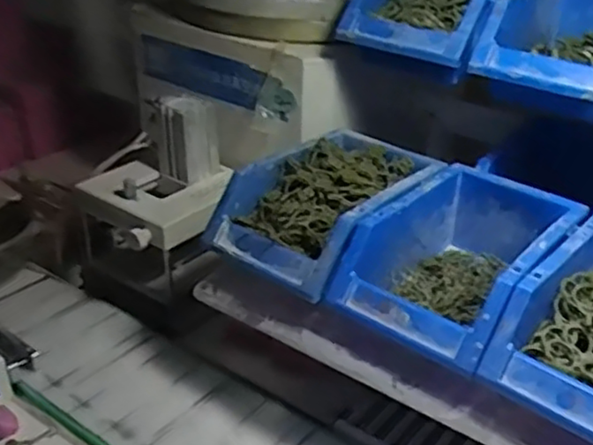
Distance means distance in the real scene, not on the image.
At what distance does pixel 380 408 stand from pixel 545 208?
21.9 cm

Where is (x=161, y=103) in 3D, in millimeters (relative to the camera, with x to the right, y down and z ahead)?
(-133, -118, 699)

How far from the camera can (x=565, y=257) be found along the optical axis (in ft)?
1.51

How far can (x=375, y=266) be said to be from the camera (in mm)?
512

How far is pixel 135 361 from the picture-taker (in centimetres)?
63.5

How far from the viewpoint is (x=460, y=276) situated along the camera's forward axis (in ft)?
1.77

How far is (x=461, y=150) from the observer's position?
0.82m

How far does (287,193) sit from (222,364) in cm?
19.6

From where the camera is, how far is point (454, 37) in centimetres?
54.5

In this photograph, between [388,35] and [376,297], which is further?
[388,35]

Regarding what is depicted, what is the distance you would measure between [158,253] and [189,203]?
0.06 m

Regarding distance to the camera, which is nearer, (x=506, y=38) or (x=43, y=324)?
(x=506, y=38)

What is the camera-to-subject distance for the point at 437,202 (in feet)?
1.82

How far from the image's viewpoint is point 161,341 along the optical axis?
0.66 metres

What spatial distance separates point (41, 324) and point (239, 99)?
29.2 cm

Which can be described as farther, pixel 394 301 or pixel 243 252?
pixel 243 252

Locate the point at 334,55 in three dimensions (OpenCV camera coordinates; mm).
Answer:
(37, -158, 651)

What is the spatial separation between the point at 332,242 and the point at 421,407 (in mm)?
131

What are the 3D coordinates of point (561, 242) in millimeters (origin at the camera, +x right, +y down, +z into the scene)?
(189, 14, 476)

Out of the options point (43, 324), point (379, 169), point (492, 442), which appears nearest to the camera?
point (492, 442)

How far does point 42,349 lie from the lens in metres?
0.65

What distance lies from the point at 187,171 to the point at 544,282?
1.281 feet

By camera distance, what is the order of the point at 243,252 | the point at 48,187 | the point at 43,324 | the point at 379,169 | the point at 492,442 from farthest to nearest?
the point at 48,187
the point at 43,324
the point at 379,169
the point at 243,252
the point at 492,442
